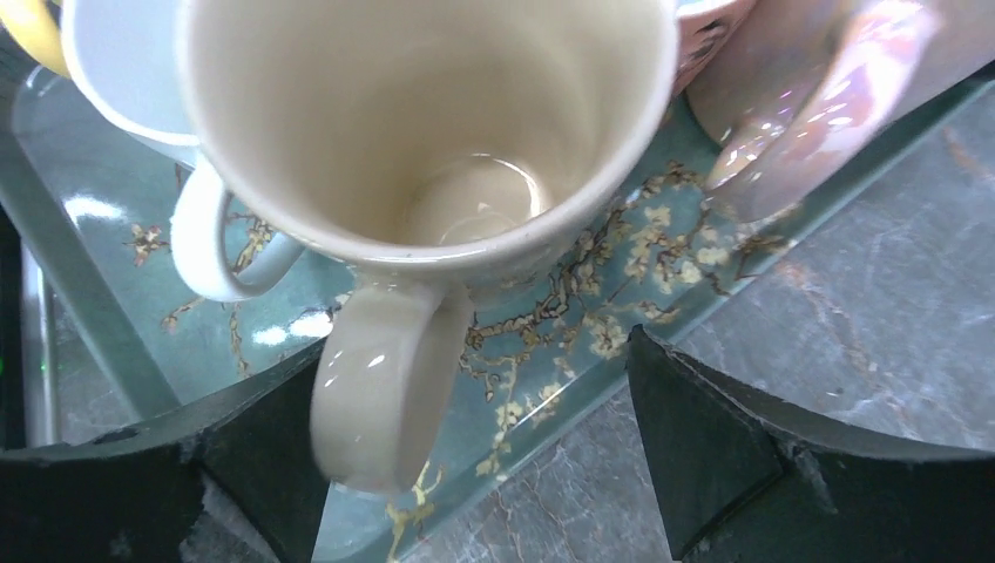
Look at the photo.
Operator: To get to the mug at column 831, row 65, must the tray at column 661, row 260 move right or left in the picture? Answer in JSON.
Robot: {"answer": "right"}
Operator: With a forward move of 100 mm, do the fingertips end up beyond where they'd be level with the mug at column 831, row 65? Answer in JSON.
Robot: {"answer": true}
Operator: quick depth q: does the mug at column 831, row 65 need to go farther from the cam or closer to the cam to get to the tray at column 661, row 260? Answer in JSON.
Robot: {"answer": "farther"}
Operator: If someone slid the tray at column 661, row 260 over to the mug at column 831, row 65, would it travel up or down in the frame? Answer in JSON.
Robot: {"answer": "up"}
